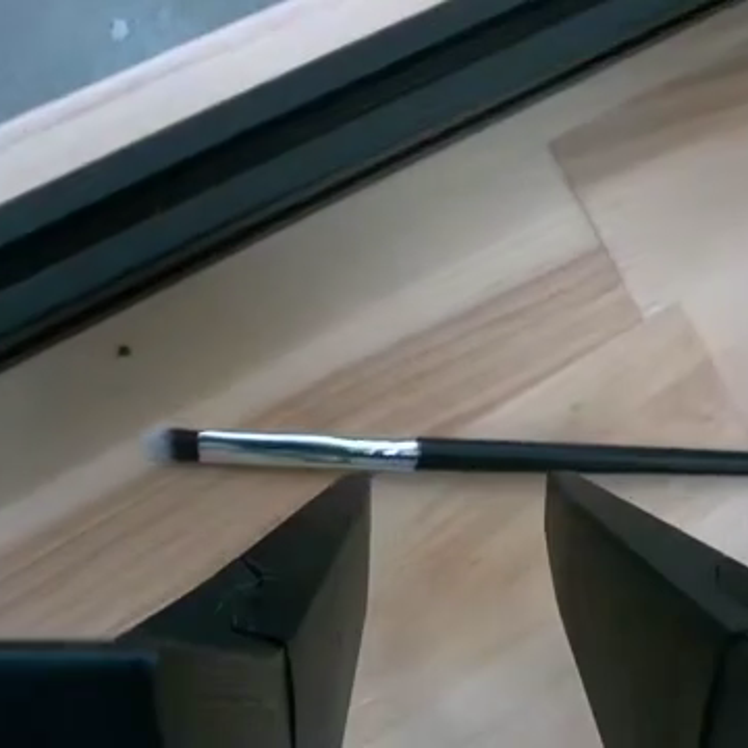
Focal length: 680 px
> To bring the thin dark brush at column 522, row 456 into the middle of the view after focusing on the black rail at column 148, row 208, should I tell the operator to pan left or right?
Right.
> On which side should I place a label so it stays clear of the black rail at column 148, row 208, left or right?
Right.
